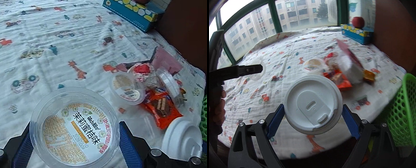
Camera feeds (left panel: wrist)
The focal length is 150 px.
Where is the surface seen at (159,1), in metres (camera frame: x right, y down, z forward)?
(0.498, -0.681, 1.056)

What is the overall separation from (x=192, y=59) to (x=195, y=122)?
30.3 centimetres

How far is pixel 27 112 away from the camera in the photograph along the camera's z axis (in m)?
0.194

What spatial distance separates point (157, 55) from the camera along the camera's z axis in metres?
0.281

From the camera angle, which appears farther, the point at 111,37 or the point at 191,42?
the point at 191,42

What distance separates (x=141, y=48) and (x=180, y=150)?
337mm

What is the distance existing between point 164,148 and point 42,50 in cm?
28.1

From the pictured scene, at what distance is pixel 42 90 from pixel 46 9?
315mm

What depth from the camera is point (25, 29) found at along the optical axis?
30.9cm

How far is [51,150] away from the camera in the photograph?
0.096 meters

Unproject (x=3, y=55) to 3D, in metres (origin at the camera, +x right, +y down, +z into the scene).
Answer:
(-0.190, -0.058, 0.238)

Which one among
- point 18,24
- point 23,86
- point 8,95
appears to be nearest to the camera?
point 8,95

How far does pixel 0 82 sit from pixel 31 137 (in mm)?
168

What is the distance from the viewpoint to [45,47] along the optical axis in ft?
0.961

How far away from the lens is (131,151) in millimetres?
85

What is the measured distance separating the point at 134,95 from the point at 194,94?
264 mm

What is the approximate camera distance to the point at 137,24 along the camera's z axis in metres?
0.527

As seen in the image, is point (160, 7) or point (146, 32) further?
point (160, 7)

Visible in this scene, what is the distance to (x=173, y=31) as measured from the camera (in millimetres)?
515

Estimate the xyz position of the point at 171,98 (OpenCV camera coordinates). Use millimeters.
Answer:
(128, 25, 259)

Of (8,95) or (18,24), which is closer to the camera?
(8,95)

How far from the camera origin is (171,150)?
0.530 ft

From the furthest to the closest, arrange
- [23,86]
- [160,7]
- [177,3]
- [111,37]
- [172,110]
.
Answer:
[160,7]
[177,3]
[111,37]
[172,110]
[23,86]
